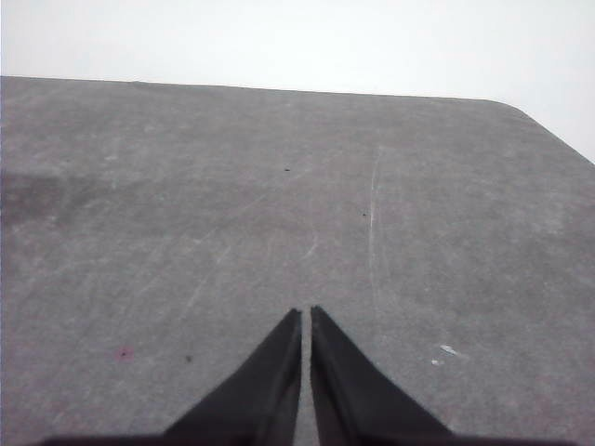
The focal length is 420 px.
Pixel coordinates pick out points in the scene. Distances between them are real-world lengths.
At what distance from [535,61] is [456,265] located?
0.516 m

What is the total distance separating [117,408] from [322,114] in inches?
18.91

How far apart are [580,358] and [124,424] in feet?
0.874

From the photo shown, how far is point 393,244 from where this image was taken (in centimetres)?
35.1

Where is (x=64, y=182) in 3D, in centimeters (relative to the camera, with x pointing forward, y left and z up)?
(39.9, 22.7, 3.7)

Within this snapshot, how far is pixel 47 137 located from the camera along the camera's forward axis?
0.481 meters

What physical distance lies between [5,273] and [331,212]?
25.4 cm

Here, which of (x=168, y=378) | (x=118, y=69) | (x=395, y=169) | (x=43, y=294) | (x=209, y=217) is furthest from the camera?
(x=118, y=69)

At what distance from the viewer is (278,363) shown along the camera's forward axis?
0.091 m

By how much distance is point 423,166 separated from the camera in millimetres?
482

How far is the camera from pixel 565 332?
28.0 centimetres

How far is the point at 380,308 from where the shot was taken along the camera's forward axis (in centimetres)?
28.7

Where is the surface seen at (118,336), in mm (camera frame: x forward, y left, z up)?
(253, 112, -69)

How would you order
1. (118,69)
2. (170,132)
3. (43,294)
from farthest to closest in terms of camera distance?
1. (118,69)
2. (170,132)
3. (43,294)

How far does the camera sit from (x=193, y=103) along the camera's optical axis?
1.999 feet

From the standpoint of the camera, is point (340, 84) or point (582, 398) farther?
point (340, 84)

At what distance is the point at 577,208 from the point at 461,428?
306 mm

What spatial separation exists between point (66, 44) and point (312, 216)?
53.6 cm

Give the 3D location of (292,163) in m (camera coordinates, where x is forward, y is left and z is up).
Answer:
(0.467, 0.015, 0.064)

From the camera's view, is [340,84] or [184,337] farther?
[340,84]

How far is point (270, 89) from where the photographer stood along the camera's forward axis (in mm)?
692

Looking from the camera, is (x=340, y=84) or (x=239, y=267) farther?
(x=340, y=84)

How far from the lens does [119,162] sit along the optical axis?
0.441 meters
